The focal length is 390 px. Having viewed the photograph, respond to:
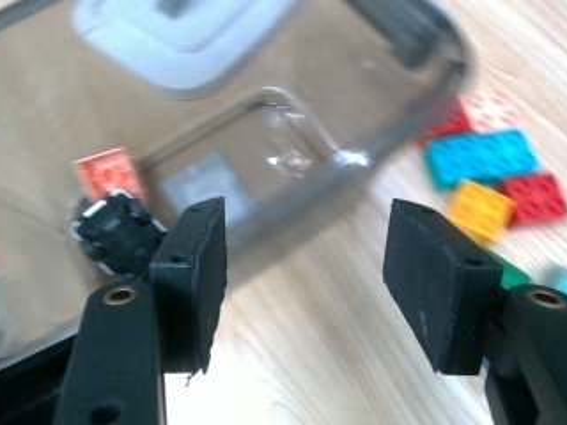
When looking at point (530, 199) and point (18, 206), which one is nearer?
point (530, 199)

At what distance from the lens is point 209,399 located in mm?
230

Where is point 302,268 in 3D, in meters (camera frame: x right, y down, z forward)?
(0.012, 0.037, 0.258)

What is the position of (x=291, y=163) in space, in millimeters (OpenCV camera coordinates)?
(6, -36, 285)

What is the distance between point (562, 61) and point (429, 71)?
0.703 feet

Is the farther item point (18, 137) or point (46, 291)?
point (18, 137)

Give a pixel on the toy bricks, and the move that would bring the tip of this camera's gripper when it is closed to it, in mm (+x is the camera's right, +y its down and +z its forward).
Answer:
(486, 181), offset (131, -27, 149)

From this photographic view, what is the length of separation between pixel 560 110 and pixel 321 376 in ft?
0.857

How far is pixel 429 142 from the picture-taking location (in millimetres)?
268

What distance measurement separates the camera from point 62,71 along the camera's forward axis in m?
0.327

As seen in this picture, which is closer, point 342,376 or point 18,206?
point 342,376

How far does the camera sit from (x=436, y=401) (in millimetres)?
226

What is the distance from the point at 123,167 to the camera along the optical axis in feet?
0.838

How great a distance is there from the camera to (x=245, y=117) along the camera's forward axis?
30.1 centimetres

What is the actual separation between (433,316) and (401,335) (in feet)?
0.568

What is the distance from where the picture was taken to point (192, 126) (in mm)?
300

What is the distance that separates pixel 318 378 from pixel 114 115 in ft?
0.822

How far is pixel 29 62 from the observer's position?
0.333m
